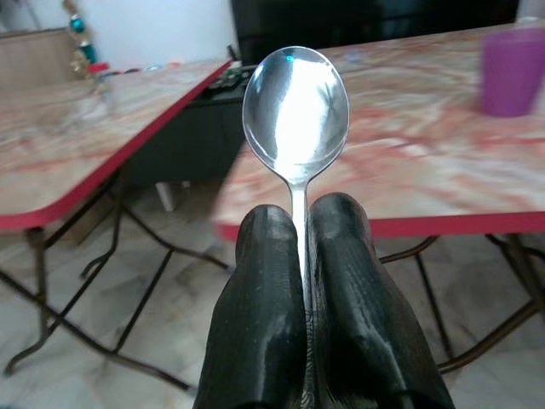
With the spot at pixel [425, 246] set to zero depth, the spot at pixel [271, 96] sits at -87.3 cm.
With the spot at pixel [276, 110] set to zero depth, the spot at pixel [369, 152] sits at 23.1 cm.
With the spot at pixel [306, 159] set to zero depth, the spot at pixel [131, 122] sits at 44.5 cm.
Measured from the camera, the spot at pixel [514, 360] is 84.6 cm away.
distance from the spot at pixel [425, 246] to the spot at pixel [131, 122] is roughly 85.0 cm
